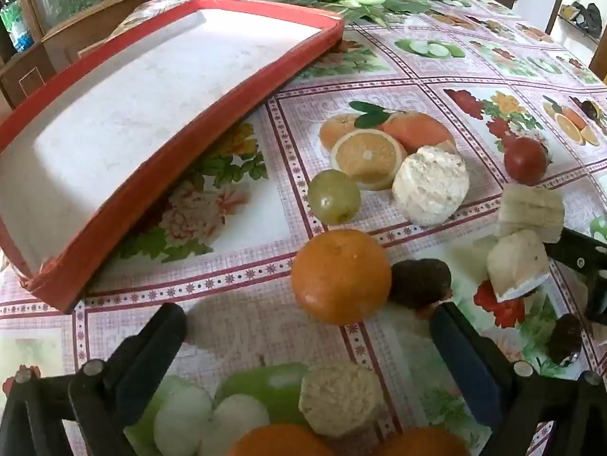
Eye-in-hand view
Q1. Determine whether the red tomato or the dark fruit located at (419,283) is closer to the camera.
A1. the dark fruit

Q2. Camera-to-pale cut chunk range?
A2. around 4.5 inches

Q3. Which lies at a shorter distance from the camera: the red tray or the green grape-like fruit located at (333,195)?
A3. the green grape-like fruit

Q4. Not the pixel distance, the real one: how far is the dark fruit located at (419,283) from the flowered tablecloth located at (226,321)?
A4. around 3.0 inches

